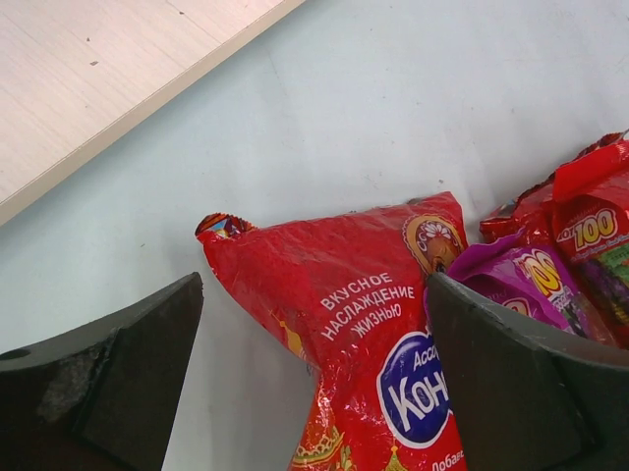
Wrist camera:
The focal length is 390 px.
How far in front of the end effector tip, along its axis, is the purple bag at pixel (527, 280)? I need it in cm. 3.1 cm
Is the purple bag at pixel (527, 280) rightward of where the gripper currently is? yep
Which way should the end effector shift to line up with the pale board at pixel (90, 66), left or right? left
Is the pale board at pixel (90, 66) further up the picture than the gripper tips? yep
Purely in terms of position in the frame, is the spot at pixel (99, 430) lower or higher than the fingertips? lower
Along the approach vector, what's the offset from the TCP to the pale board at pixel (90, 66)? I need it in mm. 153 mm
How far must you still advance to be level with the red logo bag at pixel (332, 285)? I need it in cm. 2.7 cm
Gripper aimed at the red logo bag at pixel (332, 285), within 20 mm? nope
